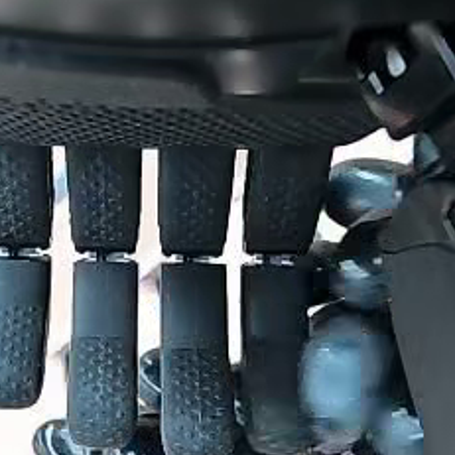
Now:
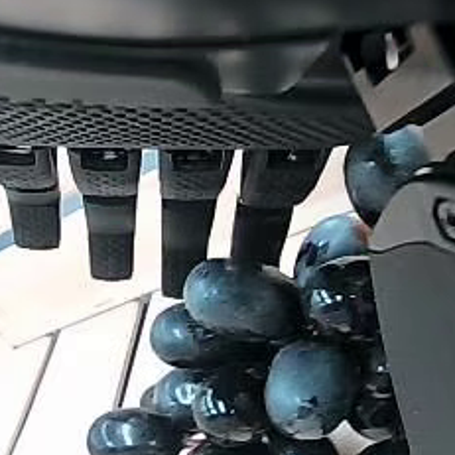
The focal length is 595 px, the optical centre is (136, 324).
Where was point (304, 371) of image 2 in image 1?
moved
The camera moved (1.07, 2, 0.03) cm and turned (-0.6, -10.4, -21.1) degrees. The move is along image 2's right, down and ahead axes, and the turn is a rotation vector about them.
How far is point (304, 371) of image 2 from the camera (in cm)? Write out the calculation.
In image 1: it moved, so can't triangulate
Estimated depth ≈ 13.0 cm
